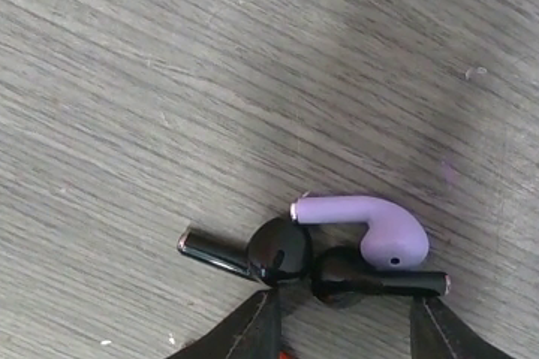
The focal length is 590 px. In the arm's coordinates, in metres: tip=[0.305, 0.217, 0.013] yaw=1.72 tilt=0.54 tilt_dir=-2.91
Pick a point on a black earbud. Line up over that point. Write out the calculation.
Black earbud: pixel (342, 278)
Spot straight below the gripper: (344, 304)
Error right in the picture ≈ 0.000 m
Error up in the picture ≈ 0.010 m
Picture right, in the arm's axes = (cos(yaw), sin(yaw)) = (cos(1.72), sin(1.72)) = (-0.149, 0.989)
Picture up, in the arm's axes = (-sin(yaw), cos(yaw)) = (-0.989, -0.149)
Move = error right × picture right + error up × picture up = 0.000 × (-0.149, 0.989) + 0.010 × (-0.989, -0.149) = (-0.010, -0.001) m
Goal = tip + move = (0.305, 0.217) + (-0.010, -0.001) = (0.295, 0.216) m
Length of the move = √((-0.010)² + (-0.001)²) = 0.010 m
Already lined up (within 0.02 m)? 0.010 < 0.02, so yes
